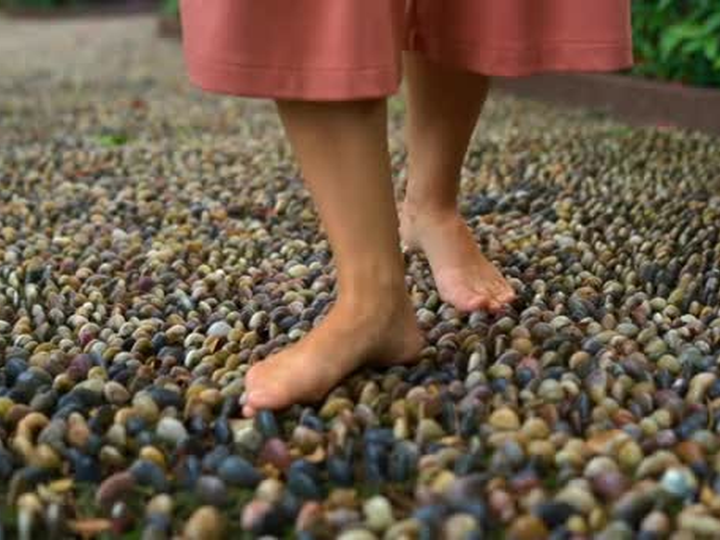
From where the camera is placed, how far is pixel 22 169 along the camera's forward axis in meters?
3.36

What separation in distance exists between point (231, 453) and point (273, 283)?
748mm

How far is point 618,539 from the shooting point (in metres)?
1.12

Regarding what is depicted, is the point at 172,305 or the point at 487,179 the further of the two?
the point at 487,179

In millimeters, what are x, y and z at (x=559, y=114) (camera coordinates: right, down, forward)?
(787, -613, 4327)

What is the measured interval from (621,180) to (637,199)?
0.24 metres

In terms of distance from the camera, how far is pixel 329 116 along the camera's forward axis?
1430 millimetres

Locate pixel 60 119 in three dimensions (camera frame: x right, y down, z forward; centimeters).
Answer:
(-120, -61, 450)

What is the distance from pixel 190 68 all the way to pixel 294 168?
6.08 ft

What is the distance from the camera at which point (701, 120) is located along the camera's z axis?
3.64m

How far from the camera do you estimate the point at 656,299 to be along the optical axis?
1912mm

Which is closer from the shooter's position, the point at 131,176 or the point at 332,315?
the point at 332,315

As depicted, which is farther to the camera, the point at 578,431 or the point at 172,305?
the point at 172,305

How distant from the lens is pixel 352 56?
136 centimetres

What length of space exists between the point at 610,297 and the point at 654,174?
1.17 metres

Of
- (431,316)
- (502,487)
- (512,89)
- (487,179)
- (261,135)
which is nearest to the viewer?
(502,487)

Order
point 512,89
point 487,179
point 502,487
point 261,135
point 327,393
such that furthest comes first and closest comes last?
point 512,89, point 261,135, point 487,179, point 327,393, point 502,487

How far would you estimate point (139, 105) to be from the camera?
4.90 m

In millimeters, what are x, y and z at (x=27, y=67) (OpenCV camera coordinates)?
(-1949, -1191, 6572)

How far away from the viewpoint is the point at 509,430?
140 cm

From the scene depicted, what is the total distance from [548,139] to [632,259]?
1.41 metres

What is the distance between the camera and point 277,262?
2.29 meters

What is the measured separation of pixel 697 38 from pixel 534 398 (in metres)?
2.40
